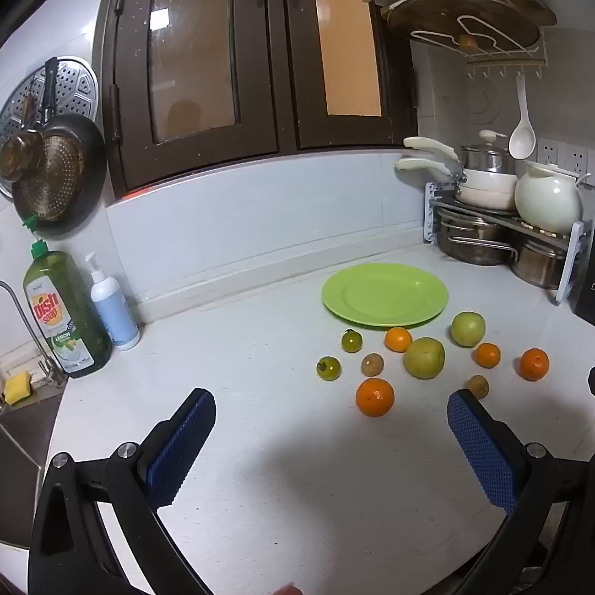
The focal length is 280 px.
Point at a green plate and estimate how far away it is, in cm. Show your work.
Position in the image: (385, 295)
Opposite edges: (321, 295), (448, 295)
Apparent size = 448 − 321 = 127 px
Real size ≈ 21.7 cm
Distance from the camera = focal length × real size / apparent size = 280 × 21.7 / 127 = 47.8 cm
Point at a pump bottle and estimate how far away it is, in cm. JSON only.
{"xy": [114, 307], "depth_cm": 36.9}
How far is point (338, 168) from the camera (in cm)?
53.7
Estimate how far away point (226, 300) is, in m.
0.529
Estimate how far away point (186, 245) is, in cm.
47.1
